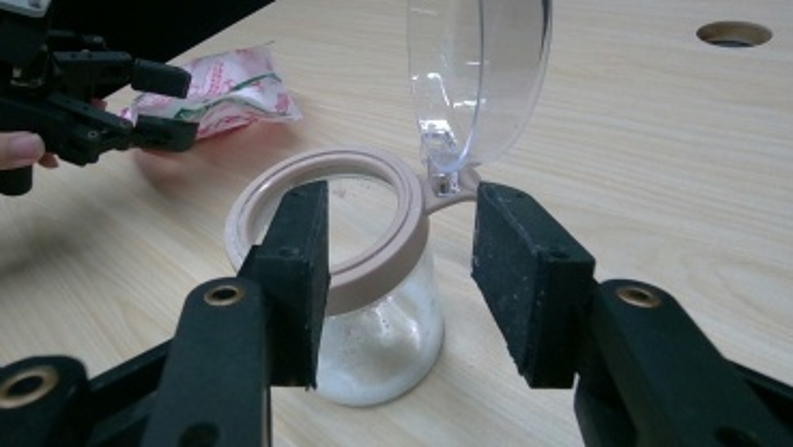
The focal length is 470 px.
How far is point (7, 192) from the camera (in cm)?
32.8
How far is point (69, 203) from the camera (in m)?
0.391
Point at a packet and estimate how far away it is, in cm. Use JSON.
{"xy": [237, 97], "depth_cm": 32.6}
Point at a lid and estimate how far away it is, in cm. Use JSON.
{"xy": [482, 26], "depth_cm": 10.9}
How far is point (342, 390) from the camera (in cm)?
20.5
